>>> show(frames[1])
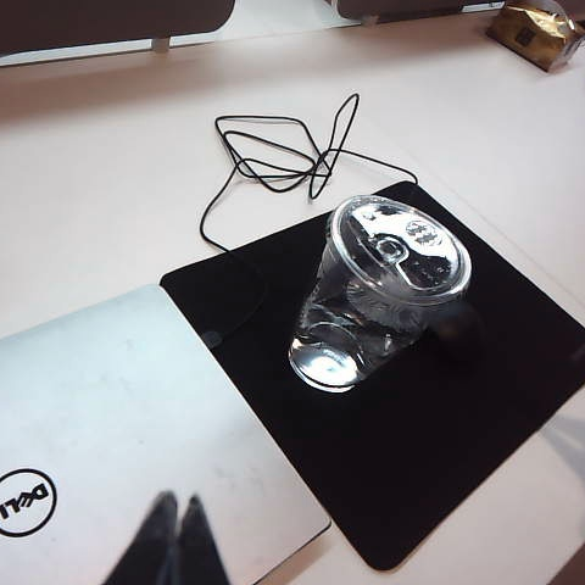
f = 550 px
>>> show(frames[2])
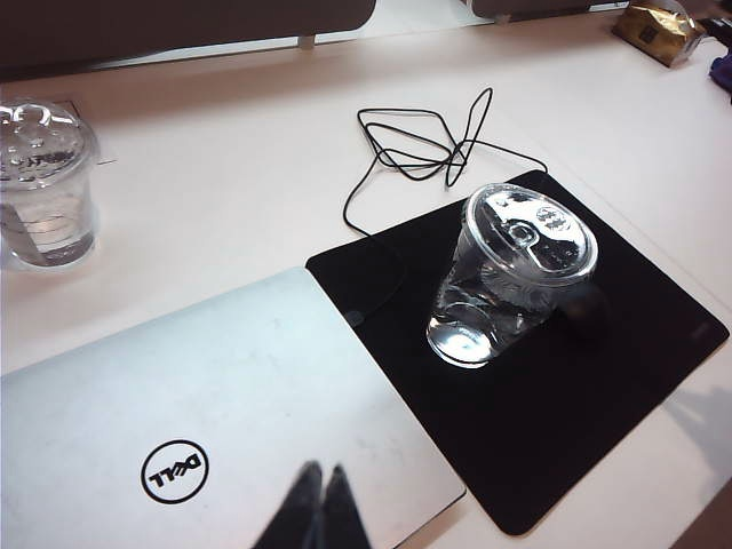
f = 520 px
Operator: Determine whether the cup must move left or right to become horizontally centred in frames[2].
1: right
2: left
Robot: 2
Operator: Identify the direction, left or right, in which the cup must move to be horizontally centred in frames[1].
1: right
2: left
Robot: 2
